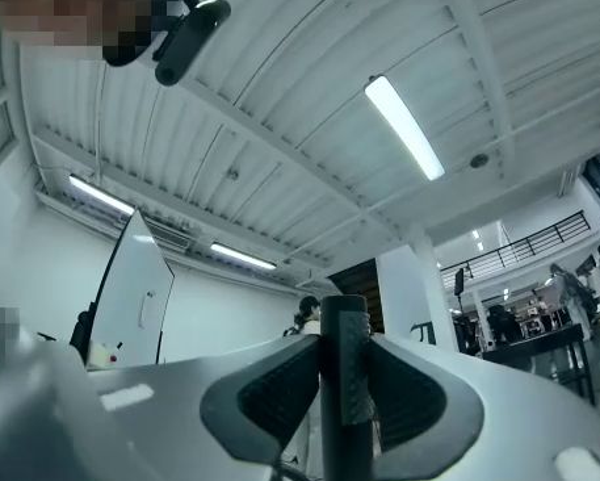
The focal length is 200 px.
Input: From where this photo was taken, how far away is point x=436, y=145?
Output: That's 162.9 centimeters.
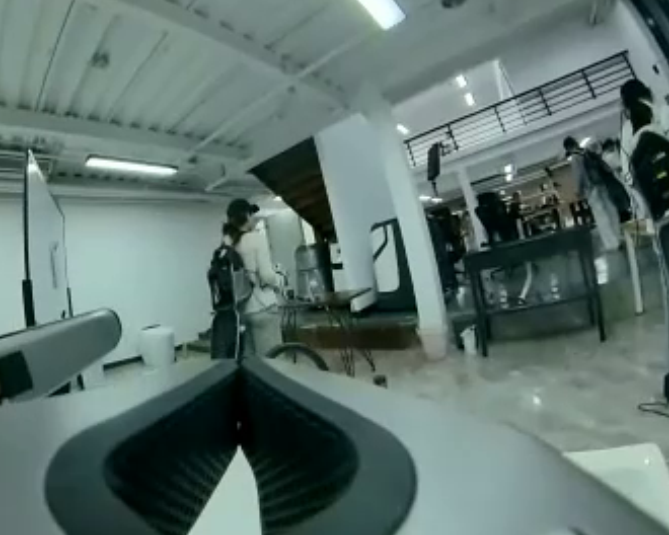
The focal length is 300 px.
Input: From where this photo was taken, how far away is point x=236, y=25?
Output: That's 174.3 centimeters.
